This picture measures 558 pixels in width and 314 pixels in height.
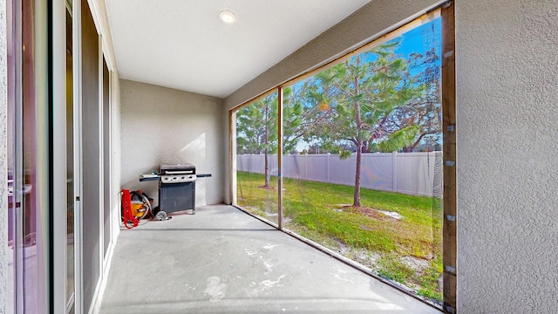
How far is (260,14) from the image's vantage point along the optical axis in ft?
7.68

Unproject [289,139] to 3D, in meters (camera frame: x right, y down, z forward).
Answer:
(0.17, -0.27, 3.45)

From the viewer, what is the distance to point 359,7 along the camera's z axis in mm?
2172

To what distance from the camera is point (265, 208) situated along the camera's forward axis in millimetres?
4164

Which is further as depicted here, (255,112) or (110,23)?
(255,112)

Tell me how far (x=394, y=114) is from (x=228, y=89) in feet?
12.1

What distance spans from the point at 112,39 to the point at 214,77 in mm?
1580

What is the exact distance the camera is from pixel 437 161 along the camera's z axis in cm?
175

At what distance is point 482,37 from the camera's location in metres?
1.45

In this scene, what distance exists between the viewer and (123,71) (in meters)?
3.89

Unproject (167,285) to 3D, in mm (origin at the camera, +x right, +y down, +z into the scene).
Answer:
(-1027, 1188, 2033)

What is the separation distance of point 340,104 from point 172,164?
3784mm

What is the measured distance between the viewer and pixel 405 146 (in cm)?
198

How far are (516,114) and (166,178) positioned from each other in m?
4.51

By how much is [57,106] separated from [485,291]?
2679mm

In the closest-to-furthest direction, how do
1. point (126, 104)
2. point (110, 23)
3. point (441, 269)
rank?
point (441, 269)
point (110, 23)
point (126, 104)

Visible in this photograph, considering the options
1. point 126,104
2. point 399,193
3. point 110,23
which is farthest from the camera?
point 126,104

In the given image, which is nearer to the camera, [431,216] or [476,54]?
[476,54]

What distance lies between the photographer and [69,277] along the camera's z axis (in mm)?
1158

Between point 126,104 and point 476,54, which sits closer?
point 476,54

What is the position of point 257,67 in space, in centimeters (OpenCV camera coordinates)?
(-36, -149, 366)

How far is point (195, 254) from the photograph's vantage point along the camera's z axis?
2666 millimetres

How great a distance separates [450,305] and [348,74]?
2.28 metres
